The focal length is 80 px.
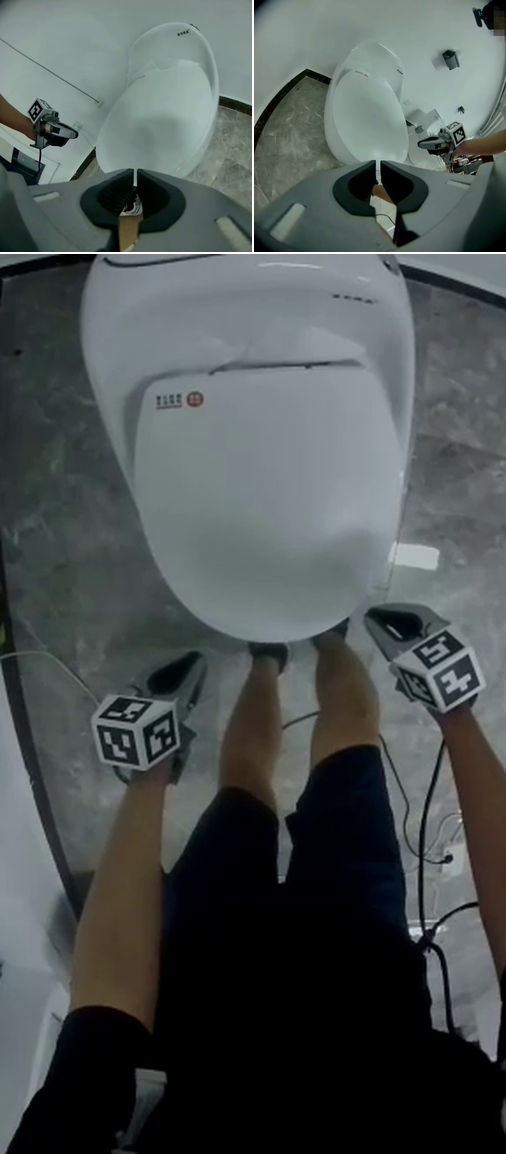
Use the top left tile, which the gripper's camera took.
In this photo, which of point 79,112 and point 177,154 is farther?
point 79,112

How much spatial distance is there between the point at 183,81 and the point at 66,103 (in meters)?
0.917

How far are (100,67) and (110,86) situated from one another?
8.59 inches

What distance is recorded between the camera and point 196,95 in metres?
0.152

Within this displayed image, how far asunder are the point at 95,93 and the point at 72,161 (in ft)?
2.856

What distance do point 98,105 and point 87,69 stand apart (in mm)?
385

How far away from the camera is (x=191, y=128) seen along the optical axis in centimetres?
13.5

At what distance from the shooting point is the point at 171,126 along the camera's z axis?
0.167 meters

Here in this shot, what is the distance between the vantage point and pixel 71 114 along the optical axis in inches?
30.74

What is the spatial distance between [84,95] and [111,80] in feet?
1.082

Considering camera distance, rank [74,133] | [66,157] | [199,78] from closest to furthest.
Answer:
1. [199,78]
2. [74,133]
3. [66,157]

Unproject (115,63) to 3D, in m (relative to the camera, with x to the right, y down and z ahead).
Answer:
(-0.125, -0.682, 0.803)

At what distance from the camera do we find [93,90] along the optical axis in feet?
2.648

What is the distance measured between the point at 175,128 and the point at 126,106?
207mm

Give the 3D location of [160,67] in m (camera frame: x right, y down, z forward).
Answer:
(0.157, -0.282, 0.329)

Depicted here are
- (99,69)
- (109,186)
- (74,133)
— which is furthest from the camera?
(99,69)

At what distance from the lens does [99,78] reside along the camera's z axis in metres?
0.792

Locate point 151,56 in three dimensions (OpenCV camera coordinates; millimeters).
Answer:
(114, -333, 320)

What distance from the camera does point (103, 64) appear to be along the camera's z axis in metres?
0.753

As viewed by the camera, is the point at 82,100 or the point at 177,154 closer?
the point at 177,154

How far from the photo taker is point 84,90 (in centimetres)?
76.8

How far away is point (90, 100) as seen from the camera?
828 millimetres

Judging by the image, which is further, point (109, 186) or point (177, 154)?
point (177, 154)
